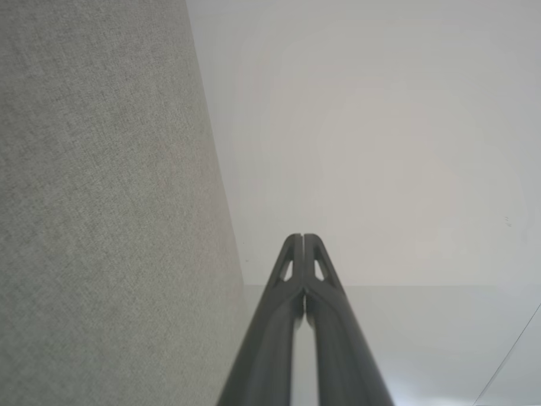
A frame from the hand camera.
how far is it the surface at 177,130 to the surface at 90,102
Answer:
12.6 cm
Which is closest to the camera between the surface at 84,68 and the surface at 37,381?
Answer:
the surface at 37,381
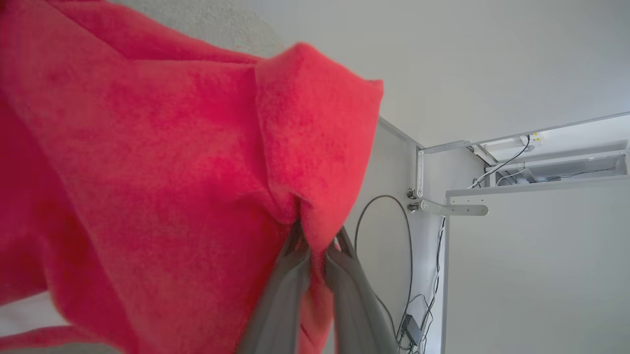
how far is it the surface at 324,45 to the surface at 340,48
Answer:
3.7 cm
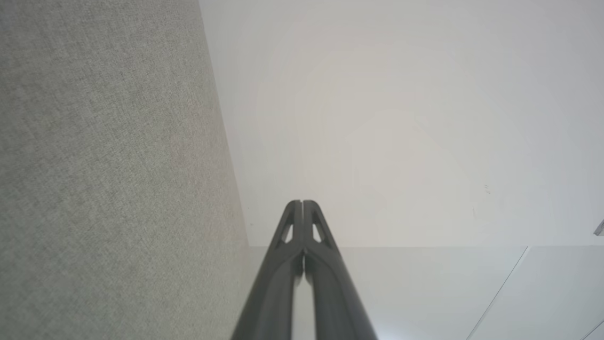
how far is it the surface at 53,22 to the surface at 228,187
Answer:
31.0 cm
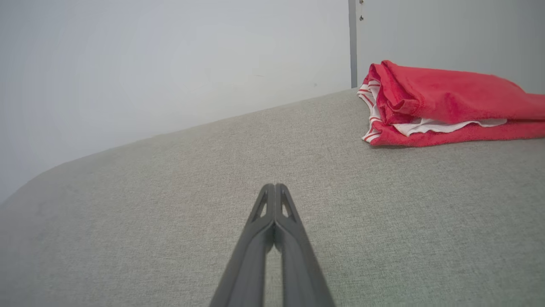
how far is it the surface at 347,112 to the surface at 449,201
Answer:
19.1 cm
